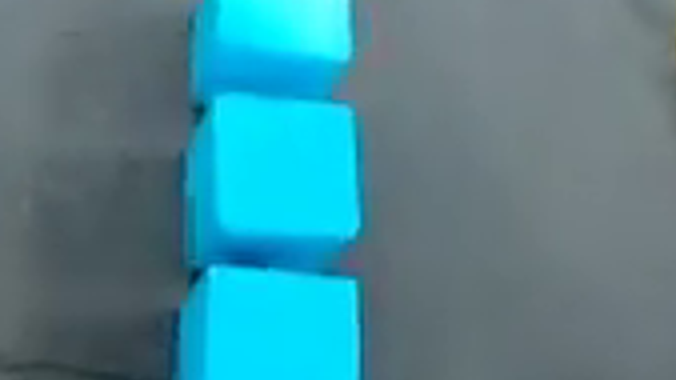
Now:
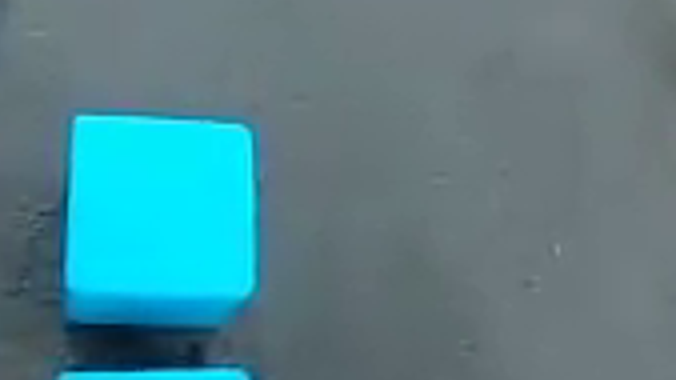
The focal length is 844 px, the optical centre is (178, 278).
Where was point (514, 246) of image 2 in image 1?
[519, 108]
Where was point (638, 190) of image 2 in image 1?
[612, 82]
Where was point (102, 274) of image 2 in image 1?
[238, 57]
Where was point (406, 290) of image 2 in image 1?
[440, 128]
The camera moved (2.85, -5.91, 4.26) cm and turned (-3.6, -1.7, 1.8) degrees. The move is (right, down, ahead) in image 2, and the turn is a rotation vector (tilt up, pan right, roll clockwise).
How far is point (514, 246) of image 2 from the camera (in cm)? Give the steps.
Same point in image 1: (519, 108)
Lens distortion: too large to triangulate
Depth by eye ≈ 17.6 cm
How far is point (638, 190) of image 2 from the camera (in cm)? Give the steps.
Same point in image 1: (612, 82)
Lens distortion: too large to triangulate
Depth by eye ≈ 18.4 cm
